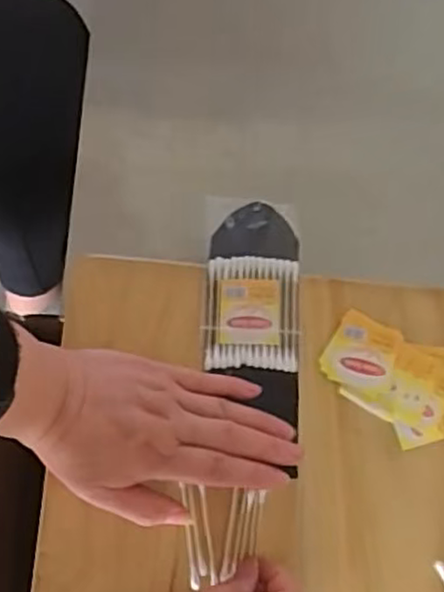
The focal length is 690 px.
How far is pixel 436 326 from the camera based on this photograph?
1.521 ft

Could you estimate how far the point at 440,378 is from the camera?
45.7 centimetres

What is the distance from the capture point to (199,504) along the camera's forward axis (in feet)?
1.419

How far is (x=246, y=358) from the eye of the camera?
45.1 cm

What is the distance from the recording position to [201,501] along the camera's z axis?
17.02 inches

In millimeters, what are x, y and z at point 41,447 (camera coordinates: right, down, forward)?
(-108, 91, 400)

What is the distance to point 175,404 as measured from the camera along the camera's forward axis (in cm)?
41.1

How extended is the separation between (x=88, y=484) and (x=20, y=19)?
36.5 centimetres

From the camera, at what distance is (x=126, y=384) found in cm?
41.4

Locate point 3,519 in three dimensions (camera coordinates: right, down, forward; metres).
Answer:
(-0.172, 0.176, 0.523)

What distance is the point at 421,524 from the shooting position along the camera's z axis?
438 mm

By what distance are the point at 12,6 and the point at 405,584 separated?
499mm

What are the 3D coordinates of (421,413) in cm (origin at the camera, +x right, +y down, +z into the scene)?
(12.7, 7.6, 45.2)

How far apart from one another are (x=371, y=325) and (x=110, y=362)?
172 millimetres

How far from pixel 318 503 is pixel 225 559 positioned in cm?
6.8

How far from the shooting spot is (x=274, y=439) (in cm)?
42.5
